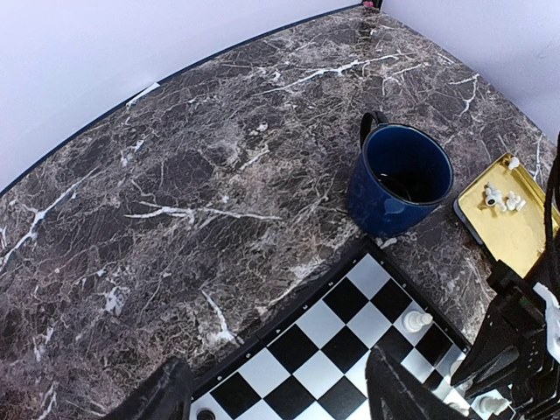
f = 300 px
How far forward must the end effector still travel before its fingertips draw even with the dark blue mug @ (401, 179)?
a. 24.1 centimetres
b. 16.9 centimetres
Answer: a
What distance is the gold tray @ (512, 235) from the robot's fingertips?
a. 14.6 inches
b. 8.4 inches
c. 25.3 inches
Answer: a
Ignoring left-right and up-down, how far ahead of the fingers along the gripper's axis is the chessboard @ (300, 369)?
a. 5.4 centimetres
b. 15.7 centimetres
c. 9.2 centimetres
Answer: c
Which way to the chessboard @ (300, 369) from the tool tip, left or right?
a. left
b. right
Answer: b
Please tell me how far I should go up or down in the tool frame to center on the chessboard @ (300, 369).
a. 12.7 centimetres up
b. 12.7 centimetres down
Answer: b
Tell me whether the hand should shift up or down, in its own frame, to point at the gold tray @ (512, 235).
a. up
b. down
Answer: b
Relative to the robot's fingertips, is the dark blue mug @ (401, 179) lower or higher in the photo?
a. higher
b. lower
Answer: a
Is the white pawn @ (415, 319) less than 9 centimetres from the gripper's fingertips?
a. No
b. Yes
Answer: a
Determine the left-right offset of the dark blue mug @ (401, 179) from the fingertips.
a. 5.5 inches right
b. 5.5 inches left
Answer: a
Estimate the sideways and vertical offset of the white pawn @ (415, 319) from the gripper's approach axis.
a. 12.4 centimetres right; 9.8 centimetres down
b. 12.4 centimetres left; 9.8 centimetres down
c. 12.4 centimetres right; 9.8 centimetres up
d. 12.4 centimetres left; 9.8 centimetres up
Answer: a
